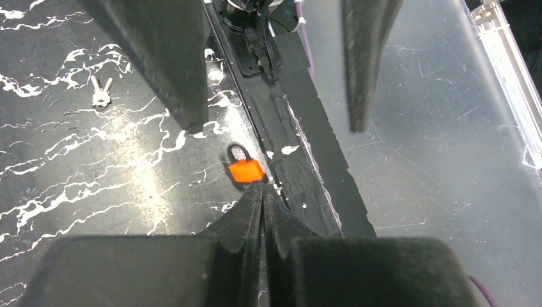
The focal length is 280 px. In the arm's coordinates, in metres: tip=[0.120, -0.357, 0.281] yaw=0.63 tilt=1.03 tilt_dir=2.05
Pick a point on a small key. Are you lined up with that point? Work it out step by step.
Small key: pixel (100, 96)
Going straight down, the gripper lands at: (219, 191)
Error right in the image ≈ -0.166 m
Error up in the image ≈ 0.129 m
Image right, in the arm's axes = (cos(yaw), sin(yaw)) = (cos(0.63), sin(0.63)) = (0.808, 0.589)
Image up, in the arm's axes = (-sin(yaw), cos(yaw)) = (-0.589, 0.808)
Move = error right × image right + error up × image up = -0.166 × (0.808, 0.589) + 0.129 × (-0.589, 0.808) = (-0.210, 0.006) m
New position = tip + move = (0.120, -0.357) + (-0.210, 0.006) = (-0.090, -0.351) m
Length of the move = √((-0.210)² + 0.006²) = 0.210 m
Lined up (within 0.02 m)? 0.210 ≥ 0.02, so no
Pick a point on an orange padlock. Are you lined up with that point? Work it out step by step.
Orange padlock: pixel (245, 169)
Going straight down, the gripper lands at: (219, 191)
Error right in the image ≈ 0.032 m
Error up in the image ≈ 0.030 m
Image right, in the arm's axes = (cos(yaw), sin(yaw)) = (cos(0.63), sin(0.63)) = (0.808, 0.589)
Image up, in the arm's axes = (-sin(yaw), cos(yaw)) = (-0.589, 0.808)
Move = error right × image right + error up × image up = 0.032 × (0.808, 0.589) + 0.030 × (-0.589, 0.808) = (0.008, 0.043) m
New position = tip + move = (0.120, -0.357) + (0.008, 0.043) = (0.128, -0.314) m
Length of the move = √(0.008² + 0.043²) = 0.044 m
Lined up (within 0.02 m)? 0.044 ≥ 0.02, so no
